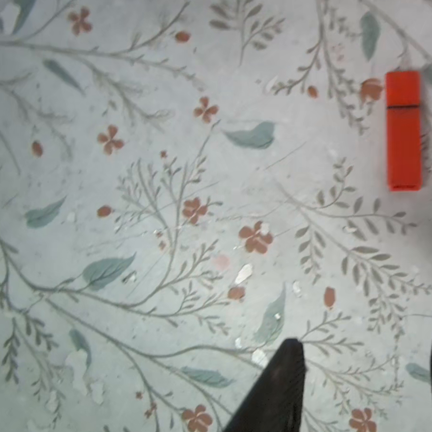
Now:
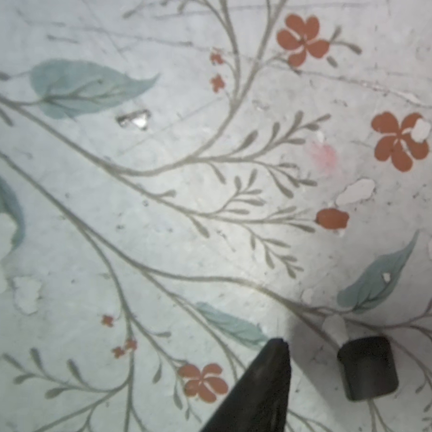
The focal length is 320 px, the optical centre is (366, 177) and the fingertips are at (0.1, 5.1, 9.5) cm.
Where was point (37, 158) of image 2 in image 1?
[91, 314]
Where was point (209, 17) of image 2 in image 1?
[151, 217]
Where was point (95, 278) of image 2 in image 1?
[128, 371]
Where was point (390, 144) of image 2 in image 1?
[251, 242]
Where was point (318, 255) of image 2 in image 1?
[236, 316]
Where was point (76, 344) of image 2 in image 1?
[126, 416]
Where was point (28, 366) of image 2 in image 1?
out of view
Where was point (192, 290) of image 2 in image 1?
[177, 361]
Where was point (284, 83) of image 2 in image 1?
[191, 233]
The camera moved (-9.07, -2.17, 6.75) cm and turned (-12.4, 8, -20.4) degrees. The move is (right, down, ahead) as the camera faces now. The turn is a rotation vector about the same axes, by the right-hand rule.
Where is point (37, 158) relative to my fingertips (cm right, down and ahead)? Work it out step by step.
Same point in image 1: (91, 314)
Lens distortion: small
Corrected for the turn = (91, 314) rotated by (12.4, -8, 20.4) degrees = (-8, 132)
Shift in x = -8 - 37 = -45 px
Pixels from centre = -8 - 366 = -374 px
Depth = (focal length · move right - pixels from centre · move ahead) / shift = (320 · (-9.07) - (-374) · 6.75) / (-45) = (-2902.4 - (-2524.5)) / (-45) = -377.9 / (-45) = 8.4 cm
Right of the camera = (x - centre x) · depth / focal length = (37 - 366) · 8.4 / 320 = -8.6 cm
Down from the camera = (y - centre y) · depth / focal length = (158 - 177) · 8.4 / 320 = -0.5 cm
Offset = (right, down, depth) - fingertips = (-8.6, -0.5, 8.4) - (0.1, 5.1, 9.5) = (-8.7, -5.6, -1.1) cm
Is that point where the fingertips would close? no
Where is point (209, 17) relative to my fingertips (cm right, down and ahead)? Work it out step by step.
Same point in image 1: (151, 217)
Lens distortion: small
Corrected for the turn = (151, 217) rotated by (12.4, -8, 20.4) degrees = (86, 52)
Shift in x = 86 - 209 = -123 px
Pixels from centre = 86 - 366 = -280 px
Depth = (focal length · move right - pixels from centre · move ahead) / shift = (320 · (-9.07) - (-280) · 6.75) / (-123) = (-2902.4 - (-1890)) / (-123) = -1012.4 / (-123) = 8.2 cm
Right of the camera ≈ -4.1 cm
Down from the camera ≈ -3.8 cm
Offset = (right, down, depth) - fingertips = (-4.1, -3.8, 8.2) - (0.1, 5.1, 9.5) = (-4.2, -8.9, -1.3) cm
Is that point where the fingertips would close? no
